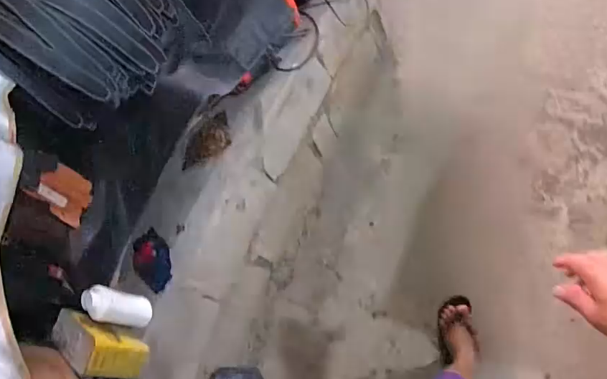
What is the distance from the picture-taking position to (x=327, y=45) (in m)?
1.38

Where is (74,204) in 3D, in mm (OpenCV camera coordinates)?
(-544, 35, 928)

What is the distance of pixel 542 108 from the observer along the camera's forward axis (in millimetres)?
1438

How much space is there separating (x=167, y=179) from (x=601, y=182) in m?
1.36

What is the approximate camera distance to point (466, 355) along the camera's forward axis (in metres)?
1.09

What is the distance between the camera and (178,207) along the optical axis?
3.841 ft

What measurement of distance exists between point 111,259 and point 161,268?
0.15 metres

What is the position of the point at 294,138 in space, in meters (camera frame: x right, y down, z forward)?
(-0.032, -0.160, 1.413)

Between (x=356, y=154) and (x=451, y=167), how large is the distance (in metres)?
0.34

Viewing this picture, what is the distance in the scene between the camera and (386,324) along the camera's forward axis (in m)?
1.35

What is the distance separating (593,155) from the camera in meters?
1.28

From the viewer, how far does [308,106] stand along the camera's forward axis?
4.726 feet

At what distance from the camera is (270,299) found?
1.45m

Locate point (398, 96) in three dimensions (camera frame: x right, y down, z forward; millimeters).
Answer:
(375, -378, 1728)

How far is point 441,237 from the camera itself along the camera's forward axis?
1.47m
